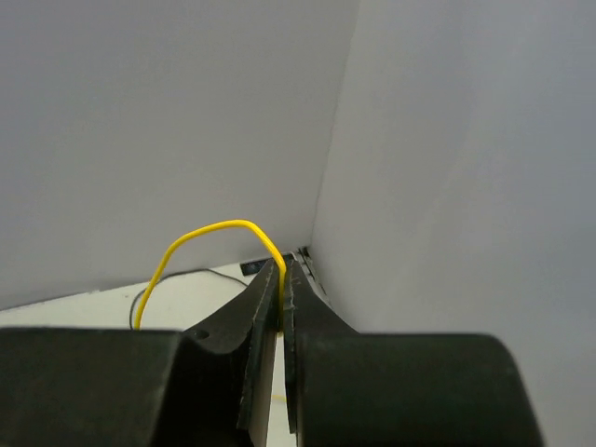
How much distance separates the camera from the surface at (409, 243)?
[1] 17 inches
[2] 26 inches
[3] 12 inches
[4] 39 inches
[1] 17 inches
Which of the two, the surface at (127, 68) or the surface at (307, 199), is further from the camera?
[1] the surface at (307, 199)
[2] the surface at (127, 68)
[1] the surface at (307, 199)
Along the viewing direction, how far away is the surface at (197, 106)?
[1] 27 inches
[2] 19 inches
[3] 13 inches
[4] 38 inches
[2] 19 inches
